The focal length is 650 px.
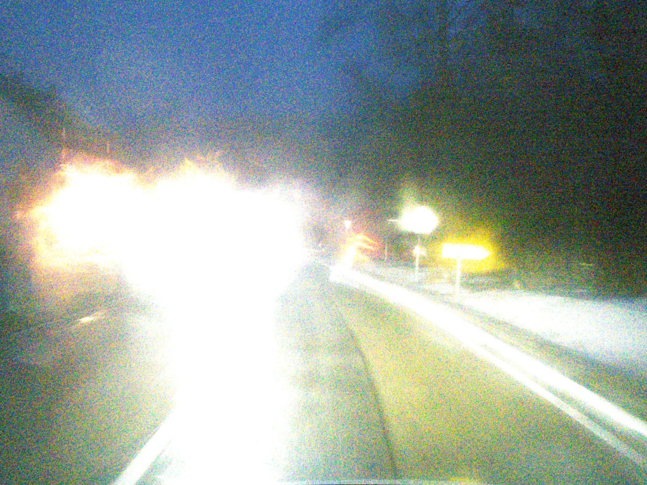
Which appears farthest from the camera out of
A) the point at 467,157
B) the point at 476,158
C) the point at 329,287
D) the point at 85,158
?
the point at 85,158

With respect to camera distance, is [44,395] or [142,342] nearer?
[44,395]

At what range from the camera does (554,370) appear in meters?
7.49

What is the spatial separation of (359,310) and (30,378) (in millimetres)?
8416

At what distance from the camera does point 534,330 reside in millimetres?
11523

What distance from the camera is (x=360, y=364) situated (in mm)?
8300

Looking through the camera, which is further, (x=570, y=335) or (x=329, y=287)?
(x=329, y=287)

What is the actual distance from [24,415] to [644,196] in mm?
14428

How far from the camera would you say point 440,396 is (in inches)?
259

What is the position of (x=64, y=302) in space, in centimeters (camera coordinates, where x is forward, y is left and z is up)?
(1491, 578, -127)

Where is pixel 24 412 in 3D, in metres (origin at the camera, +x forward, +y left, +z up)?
(6.08, 2.72, -1.48)

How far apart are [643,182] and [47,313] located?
13.9 meters

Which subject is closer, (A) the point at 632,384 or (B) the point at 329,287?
(A) the point at 632,384

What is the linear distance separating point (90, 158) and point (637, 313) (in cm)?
6039

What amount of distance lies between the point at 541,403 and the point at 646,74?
11456 mm

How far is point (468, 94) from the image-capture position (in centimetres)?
2571

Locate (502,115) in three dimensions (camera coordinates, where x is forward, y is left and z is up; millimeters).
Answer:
(23237, -6450, 4368)

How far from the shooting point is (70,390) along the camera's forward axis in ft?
22.8

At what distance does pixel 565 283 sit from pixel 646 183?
3.84 m

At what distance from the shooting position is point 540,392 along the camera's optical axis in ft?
22.0

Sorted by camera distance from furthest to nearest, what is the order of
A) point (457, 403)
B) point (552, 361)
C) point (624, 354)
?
1. point (624, 354)
2. point (552, 361)
3. point (457, 403)

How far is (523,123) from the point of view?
1976 cm

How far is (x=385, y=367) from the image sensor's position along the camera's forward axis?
8.17 metres
